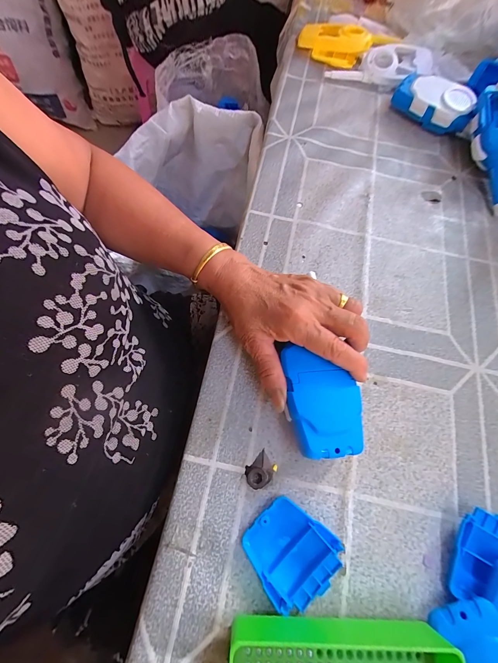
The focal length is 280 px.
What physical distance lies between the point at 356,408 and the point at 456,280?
0.191 metres

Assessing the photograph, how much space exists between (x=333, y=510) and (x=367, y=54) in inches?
20.15

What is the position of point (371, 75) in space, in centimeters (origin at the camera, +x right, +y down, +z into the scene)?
(16.0, -33.4, 36.5)

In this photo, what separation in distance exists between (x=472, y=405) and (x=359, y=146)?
0.322 m

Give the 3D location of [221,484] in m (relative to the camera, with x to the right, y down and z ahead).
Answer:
(-0.022, 0.125, 0.228)

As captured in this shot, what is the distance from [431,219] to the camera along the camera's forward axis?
1.047 ft

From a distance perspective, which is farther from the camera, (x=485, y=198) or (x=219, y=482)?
(x=485, y=198)

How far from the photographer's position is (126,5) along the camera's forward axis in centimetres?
61.5

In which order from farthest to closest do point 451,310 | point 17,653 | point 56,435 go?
point 17,653
point 451,310
point 56,435

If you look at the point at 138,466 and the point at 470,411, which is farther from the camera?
the point at 470,411

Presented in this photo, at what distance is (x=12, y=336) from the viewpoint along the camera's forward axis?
5.52 inches

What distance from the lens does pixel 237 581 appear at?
0.688 feet

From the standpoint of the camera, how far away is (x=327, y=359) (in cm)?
22.5

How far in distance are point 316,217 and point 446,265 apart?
0.491 feet

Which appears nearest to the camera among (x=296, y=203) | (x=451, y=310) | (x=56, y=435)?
(x=56, y=435)

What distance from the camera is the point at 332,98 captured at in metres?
0.375

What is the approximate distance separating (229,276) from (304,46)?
39.4 cm

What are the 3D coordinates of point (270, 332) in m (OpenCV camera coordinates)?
(0.018, 0.001, 0.234)

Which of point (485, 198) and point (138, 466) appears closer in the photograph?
point (138, 466)

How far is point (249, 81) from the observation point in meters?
0.567

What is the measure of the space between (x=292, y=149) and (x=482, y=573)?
1.487ft

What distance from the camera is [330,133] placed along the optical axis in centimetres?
35.7

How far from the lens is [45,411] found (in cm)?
15.4
